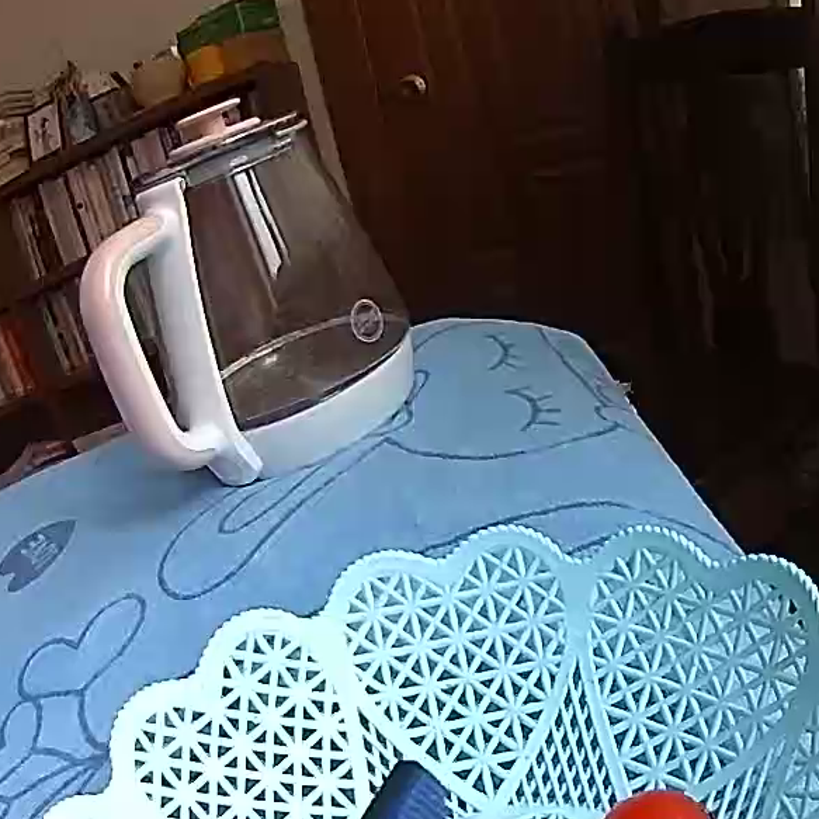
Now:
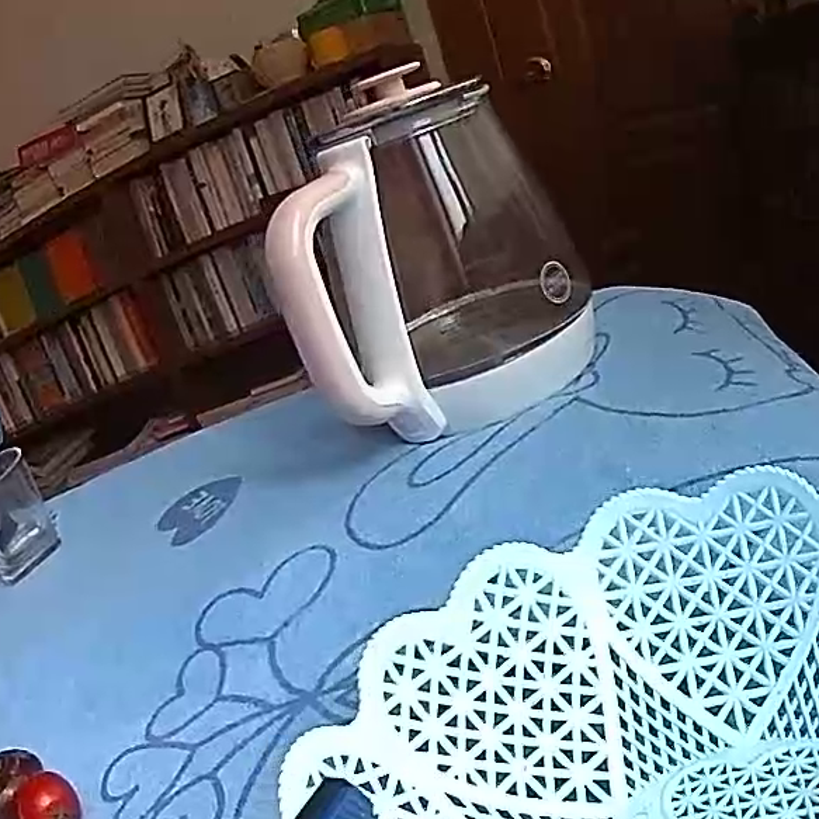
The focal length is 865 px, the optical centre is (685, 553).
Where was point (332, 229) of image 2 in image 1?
[147, 272]
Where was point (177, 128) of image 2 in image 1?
[56, 147]
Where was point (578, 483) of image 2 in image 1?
[372, 531]
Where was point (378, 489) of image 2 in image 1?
[193, 535]
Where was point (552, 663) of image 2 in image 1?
[302, 728]
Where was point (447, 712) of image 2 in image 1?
[198, 779]
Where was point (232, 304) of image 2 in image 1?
hidden
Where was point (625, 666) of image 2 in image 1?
[375, 730]
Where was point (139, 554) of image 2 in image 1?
out of view
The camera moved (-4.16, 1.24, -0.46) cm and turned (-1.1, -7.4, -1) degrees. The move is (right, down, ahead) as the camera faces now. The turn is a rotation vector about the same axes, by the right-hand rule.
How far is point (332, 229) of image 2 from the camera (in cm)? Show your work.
Same point in image 1: (147, 272)
Lens distortion: too large to triangulate
Estimated depth ≈ 39.7 cm
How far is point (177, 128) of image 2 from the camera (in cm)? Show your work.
Same point in image 1: (56, 147)
Lens distortion: too large to triangulate
Estimated depth ≈ 159.3 cm
